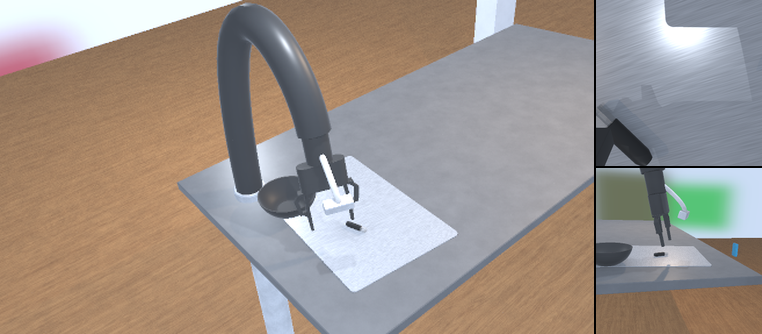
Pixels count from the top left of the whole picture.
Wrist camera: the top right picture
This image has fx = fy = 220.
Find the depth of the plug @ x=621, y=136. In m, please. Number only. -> 0.155
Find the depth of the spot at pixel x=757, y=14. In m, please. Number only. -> 0.134
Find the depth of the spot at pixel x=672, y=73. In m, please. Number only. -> 0.151
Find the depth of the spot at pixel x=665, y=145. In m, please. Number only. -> 0.168
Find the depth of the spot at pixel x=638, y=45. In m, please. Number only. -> 0.147
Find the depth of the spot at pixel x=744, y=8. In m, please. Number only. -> 0.134
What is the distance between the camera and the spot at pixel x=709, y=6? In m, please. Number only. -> 0.136
